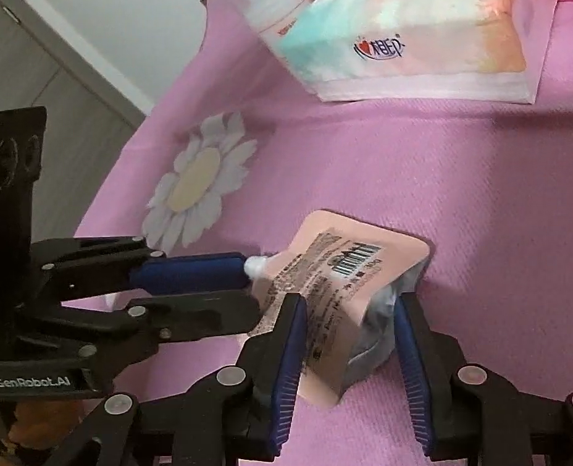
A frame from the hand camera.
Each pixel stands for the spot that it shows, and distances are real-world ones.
Operator: What's the straight distance from the point at (114, 115) over to the point at (426, 59)?
Robot: Somewhere around 148.4cm.
Operator: Distance of the point at (247, 306) from the lens?
Robot: The point at (247, 306) sits about 14.9cm away.
Operator: Would you say the point at (196, 207) or the point at (400, 122) is farther from the camera?
Robot: It would be the point at (196, 207).
Operator: How far off is the point at (426, 59) from whoever took this picture?
Robot: Roughly 13.8cm from the viewpoint.
Operator: What is the distance between the camera and the point at (546, 86)?
Robot: About 12.5cm from the camera.
